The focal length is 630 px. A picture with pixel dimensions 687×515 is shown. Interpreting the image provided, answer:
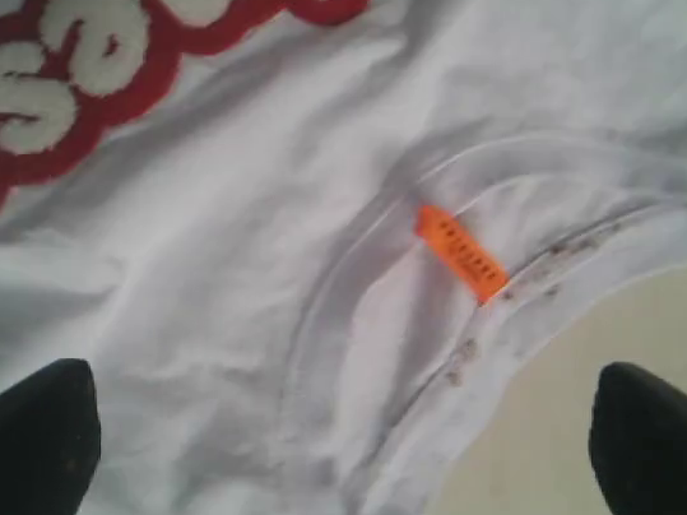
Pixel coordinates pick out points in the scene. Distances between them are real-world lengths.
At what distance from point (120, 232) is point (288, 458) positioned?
0.323ft

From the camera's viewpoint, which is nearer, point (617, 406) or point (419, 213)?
point (617, 406)

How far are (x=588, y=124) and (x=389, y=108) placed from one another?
80 mm

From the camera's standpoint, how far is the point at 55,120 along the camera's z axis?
228 mm

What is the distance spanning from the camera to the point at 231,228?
23.1 centimetres

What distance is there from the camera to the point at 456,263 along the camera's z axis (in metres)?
0.225

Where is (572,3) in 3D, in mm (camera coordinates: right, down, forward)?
(93, -103, 253)

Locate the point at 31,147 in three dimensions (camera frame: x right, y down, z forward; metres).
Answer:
(-0.112, -0.040, 0.225)

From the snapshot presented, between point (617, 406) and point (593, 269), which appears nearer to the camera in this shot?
point (617, 406)

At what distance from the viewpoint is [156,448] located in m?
0.220

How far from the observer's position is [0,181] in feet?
0.728

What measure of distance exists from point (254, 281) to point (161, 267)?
3.3 cm

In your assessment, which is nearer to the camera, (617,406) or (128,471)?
(617,406)

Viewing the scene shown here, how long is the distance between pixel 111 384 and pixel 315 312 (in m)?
0.074

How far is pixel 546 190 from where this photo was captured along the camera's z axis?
9.58 inches

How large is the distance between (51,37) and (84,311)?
4.01 inches

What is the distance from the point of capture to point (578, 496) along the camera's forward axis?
238mm

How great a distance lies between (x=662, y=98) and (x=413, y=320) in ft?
0.448

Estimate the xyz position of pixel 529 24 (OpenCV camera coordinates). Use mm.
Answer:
(75, -94, 251)

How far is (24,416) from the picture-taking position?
9.5cm

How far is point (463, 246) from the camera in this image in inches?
8.82
